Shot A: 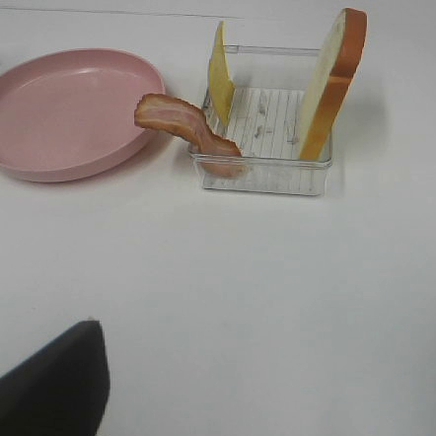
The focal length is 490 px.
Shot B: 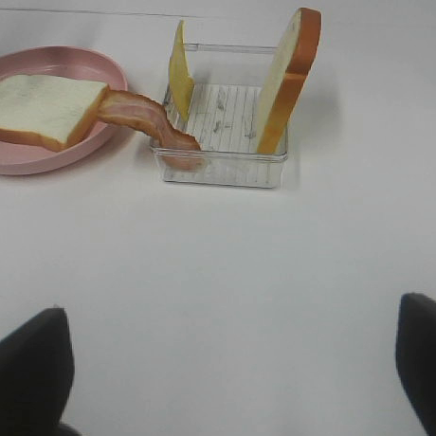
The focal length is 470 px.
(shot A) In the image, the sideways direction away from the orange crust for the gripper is left.
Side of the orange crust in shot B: right.
